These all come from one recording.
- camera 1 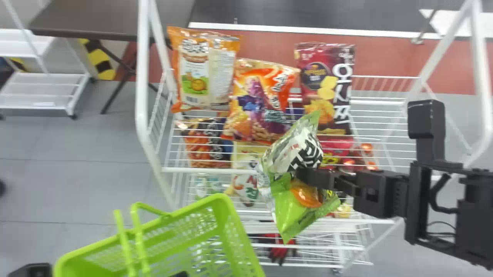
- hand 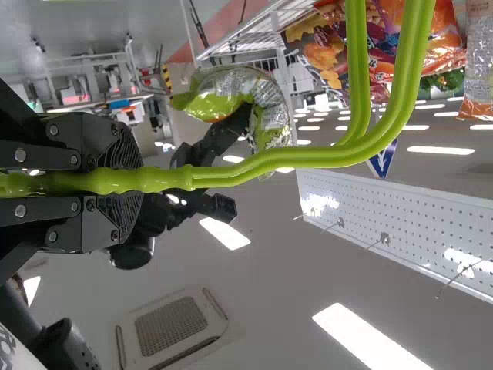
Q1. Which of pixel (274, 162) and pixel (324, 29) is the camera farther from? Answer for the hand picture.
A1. pixel (324, 29)

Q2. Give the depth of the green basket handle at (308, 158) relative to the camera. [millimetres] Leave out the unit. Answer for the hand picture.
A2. 144

